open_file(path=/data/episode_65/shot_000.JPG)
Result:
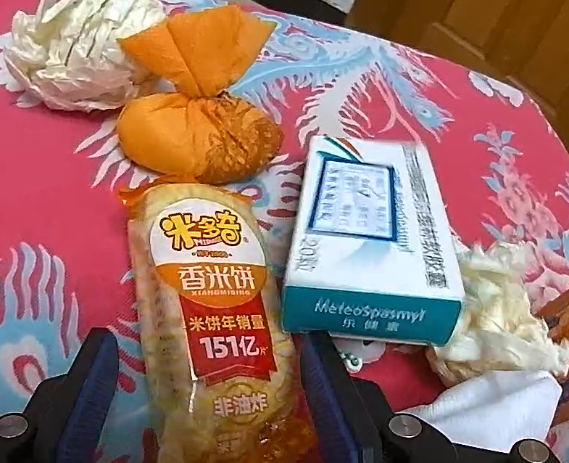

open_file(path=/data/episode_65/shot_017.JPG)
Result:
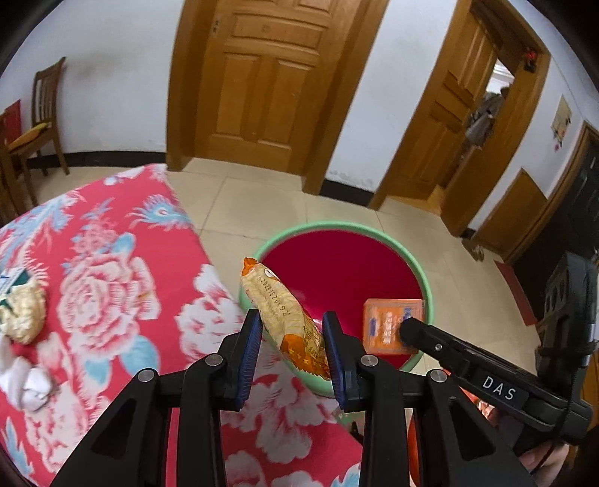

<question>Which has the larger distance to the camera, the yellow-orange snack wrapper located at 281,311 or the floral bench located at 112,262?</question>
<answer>The floral bench.</answer>
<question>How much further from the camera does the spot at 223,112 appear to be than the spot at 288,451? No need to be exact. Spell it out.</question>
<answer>One hundred seven centimetres.</answer>
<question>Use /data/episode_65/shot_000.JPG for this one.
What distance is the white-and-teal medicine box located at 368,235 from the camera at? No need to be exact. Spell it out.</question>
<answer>Thirteen centimetres.</answer>
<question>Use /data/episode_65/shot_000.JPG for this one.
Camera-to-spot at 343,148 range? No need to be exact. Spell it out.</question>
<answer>Seventeen centimetres.</answer>
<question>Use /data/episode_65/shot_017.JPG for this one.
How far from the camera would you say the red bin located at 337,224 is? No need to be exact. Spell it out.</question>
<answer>Thirty-four centimetres.</answer>
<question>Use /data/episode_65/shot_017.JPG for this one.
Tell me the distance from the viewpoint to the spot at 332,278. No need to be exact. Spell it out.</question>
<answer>Forty-one centimetres.</answer>
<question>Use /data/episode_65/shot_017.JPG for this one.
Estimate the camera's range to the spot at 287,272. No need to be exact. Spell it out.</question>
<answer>Thirty-seven centimetres.</answer>
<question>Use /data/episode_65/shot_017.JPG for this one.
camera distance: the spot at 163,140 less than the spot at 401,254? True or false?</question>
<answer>False.</answer>
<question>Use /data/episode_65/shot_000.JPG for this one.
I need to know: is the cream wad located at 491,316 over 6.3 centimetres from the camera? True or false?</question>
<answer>True.</answer>
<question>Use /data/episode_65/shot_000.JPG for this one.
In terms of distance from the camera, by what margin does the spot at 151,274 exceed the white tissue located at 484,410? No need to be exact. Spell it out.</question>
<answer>Two centimetres.</answer>
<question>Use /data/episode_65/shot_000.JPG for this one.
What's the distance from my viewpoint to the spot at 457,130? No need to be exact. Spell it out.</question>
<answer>Twenty-seven centimetres.</answer>
